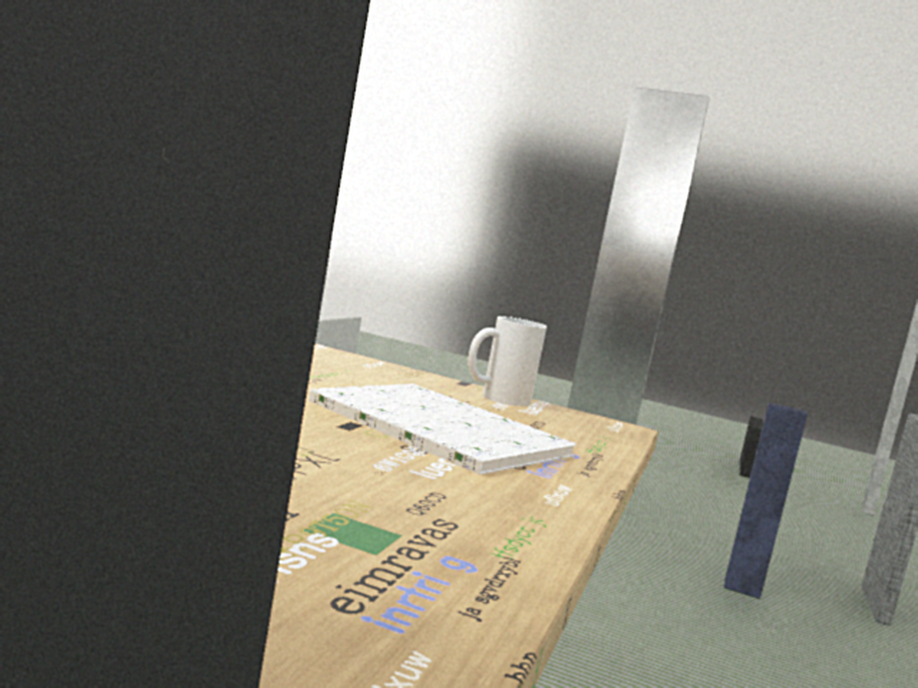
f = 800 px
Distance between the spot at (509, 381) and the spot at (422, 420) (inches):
9.7in
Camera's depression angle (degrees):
8 deg
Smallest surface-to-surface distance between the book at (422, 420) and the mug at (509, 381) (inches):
3.3in
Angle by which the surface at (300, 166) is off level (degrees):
90 deg
